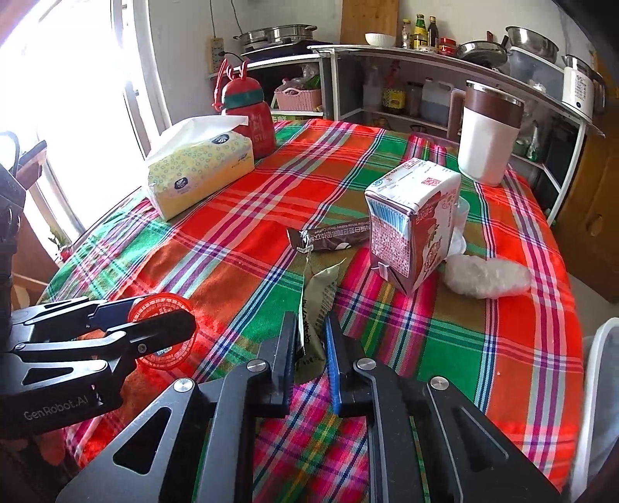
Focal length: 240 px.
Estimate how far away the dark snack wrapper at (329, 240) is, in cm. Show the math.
Real size ≈ 1.9 cm
Endpoints: (328, 226), (331, 250)
Apparent size = sqrt((331 - 328)^2 + (250 - 226)^2) = 24 px
Depth = focal length * real size / apparent size = 240 * 1.9 / 24 = 19.0 cm
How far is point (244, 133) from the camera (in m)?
0.28
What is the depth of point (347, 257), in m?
0.17
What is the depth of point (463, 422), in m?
0.05
